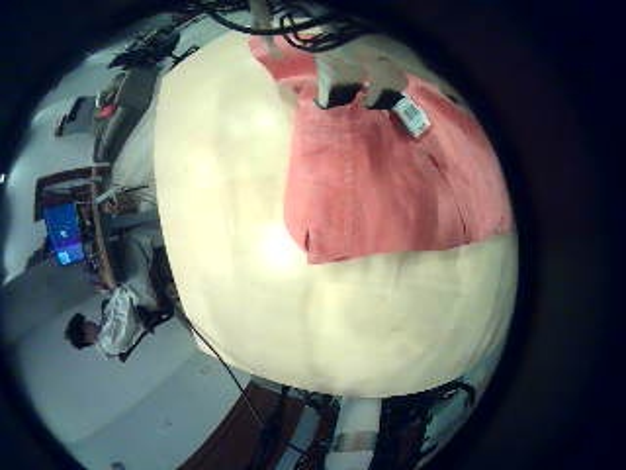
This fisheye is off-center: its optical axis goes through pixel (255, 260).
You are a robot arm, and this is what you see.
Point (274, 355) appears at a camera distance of 22.2 cm.
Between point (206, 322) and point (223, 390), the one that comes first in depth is point (206, 322).
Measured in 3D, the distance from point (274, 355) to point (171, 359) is 196.1 cm.
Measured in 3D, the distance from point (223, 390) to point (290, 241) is 171.8 cm.
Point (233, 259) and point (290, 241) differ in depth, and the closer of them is point (290, 241).
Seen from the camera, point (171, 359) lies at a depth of 144.6 cm.
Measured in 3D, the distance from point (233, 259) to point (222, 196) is 8.4 cm.
